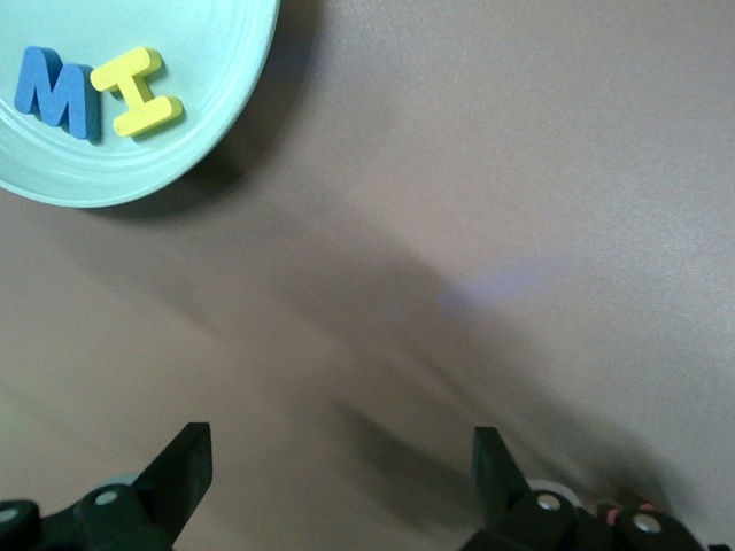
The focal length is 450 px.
Find the depth of point (x=263, y=83). Tell me briefly.

Point (x=263, y=83) appears at a camera distance of 19.0 cm.

Answer this for the image: point (x=132, y=28) closer to the camera than point (x=256, y=429)? (Y/N)

Y

Point (x=697, y=191) from point (x=643, y=412), distance? Tell me briefly.

A string stretched from point (x=697, y=191) to point (x=643, y=412) would measure 9.8 cm.

Okay, how far behind point (x=697, y=191) does point (x=643, y=412) sit? Tell me briefly.

Relative to the camera, point (x=643, y=412) is deeper than point (x=697, y=191) by 2.9 cm.

How much further from the lens than point (x=539, y=281) is point (x=234, y=431)? Tell me briefly.

The camera's distance to point (x=234, y=431) is greater than its distance to point (x=539, y=281) by 5.6 cm.

Kindly provide the distance between point (x=132, y=28) and point (x=256, y=429). Tell me briefly.

The distance of point (x=132, y=28) from point (x=256, y=429) is about 20.2 cm.

How far off is point (x=263, y=83) from point (x=234, y=431)? Tell me briefly.

Between point (x=234, y=431) and point (x=263, y=83), the distance is 18.1 cm.

